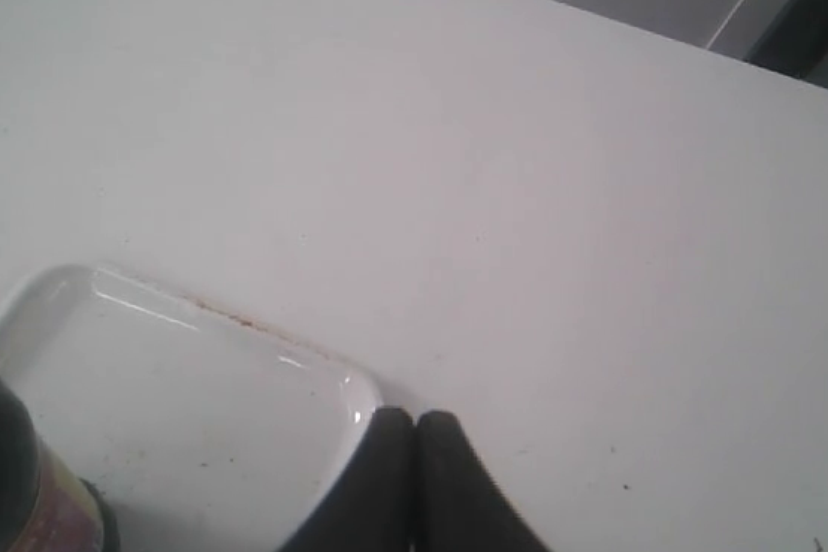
the bottle at x=6, y=507 ahead of fingertips along the tool axis ... 6.1cm
the bottle at x=6, y=507 left or right of hand ... left
the tray at x=224, y=412 approach depth from the fingertips ... 21.5cm
the tray at x=224, y=412 horizontal offset from tool tip ... left: 9.0cm
